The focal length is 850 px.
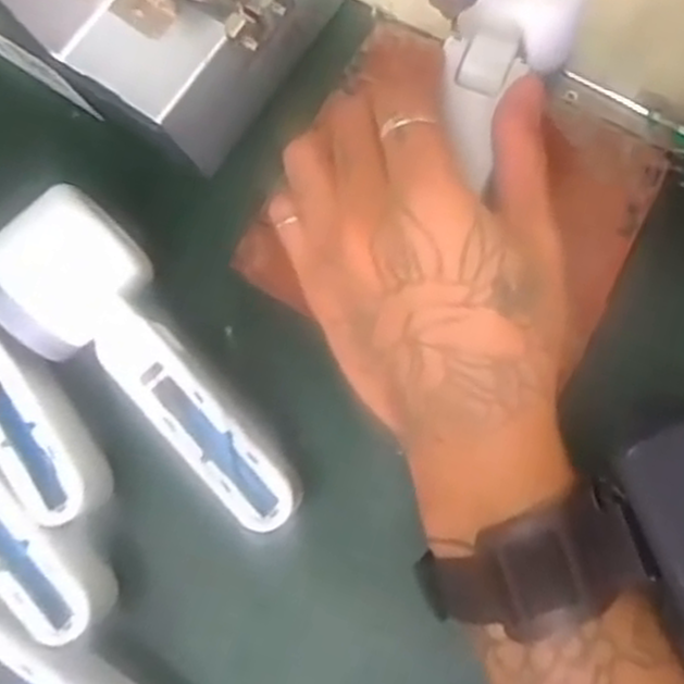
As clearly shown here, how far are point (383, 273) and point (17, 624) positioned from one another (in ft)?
0.620

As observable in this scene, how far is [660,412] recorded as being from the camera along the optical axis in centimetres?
36.6

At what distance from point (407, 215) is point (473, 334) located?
1.79 inches

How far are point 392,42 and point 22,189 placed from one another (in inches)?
7.77

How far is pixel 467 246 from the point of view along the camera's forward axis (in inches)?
11.12

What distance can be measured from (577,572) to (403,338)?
0.298 feet

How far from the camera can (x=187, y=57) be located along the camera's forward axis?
33.1cm

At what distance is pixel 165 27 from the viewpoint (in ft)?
1.086

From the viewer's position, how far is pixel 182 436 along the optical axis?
13.86 inches

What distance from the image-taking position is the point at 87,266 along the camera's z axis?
0.356 m

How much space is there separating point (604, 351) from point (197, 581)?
0.200 meters

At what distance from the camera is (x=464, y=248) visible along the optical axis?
11.10 inches

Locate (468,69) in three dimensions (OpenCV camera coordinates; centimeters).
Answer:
(5.2, -11.3, 33.4)

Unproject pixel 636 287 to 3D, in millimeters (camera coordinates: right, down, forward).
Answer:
(134, -25, 376)

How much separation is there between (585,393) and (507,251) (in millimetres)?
108

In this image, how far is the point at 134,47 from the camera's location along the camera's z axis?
13.06 inches

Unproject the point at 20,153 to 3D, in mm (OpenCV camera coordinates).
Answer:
(-156, -95, 422)

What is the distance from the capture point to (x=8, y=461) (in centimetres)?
35.9
